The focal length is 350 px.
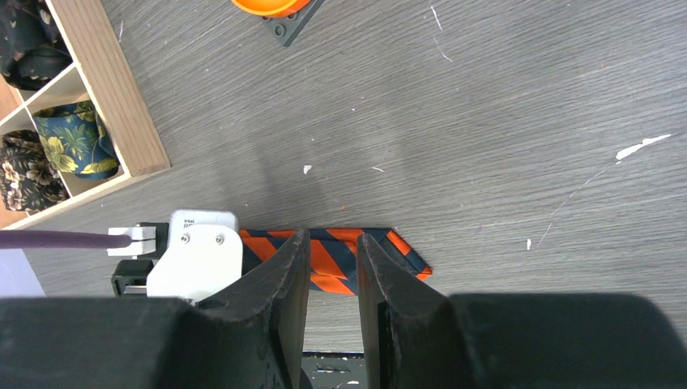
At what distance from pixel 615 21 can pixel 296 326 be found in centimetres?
23.7

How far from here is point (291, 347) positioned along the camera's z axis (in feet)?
0.32

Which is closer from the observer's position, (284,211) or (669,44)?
(669,44)

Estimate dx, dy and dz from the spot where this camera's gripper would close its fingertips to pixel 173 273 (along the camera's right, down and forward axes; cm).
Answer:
(-9.3, 2.5, 5.2)

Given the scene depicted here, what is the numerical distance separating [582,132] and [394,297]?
20.7cm

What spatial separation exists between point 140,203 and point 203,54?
0.20 meters

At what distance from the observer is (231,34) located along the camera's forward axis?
0.30 m

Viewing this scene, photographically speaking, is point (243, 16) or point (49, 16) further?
point (49, 16)

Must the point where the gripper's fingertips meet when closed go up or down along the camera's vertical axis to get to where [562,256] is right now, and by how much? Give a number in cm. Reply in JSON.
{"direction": "down", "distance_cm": 2.3}

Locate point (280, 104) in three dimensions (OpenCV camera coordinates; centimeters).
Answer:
(-5.0, -8.1, 30.0)

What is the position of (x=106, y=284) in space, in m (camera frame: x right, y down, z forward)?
(-0.338, 0.124, 0.505)

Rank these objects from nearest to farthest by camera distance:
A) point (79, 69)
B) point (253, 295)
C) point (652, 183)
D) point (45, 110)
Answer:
1. point (253, 295)
2. point (652, 183)
3. point (79, 69)
4. point (45, 110)

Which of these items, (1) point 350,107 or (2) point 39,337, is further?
(1) point 350,107

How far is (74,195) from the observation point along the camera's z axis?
386 millimetres

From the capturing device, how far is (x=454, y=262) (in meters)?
0.28

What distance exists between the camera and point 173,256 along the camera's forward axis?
20.2 centimetres

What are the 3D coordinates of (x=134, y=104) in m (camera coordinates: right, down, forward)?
(-0.208, -0.096, 0.353)

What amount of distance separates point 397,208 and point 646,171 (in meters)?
0.16

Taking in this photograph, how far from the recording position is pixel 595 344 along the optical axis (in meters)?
0.03

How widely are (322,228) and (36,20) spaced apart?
31.9 cm

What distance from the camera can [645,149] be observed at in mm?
208

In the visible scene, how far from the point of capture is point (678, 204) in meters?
0.21

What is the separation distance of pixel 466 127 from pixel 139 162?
0.994 feet

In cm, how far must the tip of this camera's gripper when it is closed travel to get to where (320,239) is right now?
16.9

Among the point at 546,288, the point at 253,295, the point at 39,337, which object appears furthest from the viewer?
the point at 546,288

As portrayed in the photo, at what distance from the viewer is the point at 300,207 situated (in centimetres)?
32.4

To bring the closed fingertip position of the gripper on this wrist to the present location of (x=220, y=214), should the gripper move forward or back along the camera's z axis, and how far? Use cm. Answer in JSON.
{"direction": "forward", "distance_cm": 6.8}
